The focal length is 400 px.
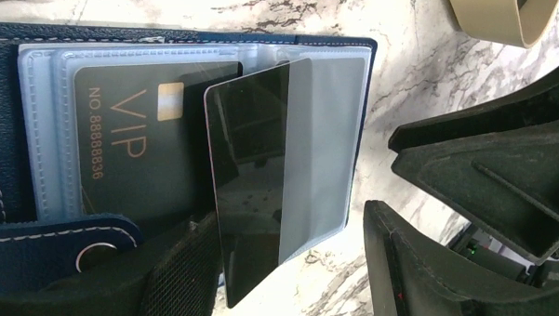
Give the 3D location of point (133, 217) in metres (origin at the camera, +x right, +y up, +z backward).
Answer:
(-0.042, -0.018, -0.122)

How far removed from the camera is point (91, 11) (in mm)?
108

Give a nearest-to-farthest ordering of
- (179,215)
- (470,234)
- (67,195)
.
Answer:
(67,195)
(179,215)
(470,234)

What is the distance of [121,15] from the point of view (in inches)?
4.44

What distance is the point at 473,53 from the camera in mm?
287

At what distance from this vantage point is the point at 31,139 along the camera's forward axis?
0.099 meters

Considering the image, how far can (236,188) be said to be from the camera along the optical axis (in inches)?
5.53

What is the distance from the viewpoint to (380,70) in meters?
0.209

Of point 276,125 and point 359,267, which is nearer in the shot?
point 276,125

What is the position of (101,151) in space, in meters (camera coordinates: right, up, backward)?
(-0.046, 0.002, -0.110)

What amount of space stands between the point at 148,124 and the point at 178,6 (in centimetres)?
3.7

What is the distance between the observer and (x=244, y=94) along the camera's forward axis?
13.1cm

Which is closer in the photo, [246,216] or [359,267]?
[246,216]

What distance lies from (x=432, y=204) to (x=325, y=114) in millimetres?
200

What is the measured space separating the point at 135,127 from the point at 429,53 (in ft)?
0.624

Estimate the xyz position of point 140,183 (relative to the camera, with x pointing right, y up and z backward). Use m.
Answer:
(-0.040, -0.007, -0.120)

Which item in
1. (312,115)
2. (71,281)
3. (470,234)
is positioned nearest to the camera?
(71,281)

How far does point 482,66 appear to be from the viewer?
30.7 centimetres

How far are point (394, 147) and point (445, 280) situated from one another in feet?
0.490

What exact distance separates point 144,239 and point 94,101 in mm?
45

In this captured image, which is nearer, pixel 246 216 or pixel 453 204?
pixel 246 216

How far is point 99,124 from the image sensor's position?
0.107m

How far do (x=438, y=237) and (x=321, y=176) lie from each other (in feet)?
0.773
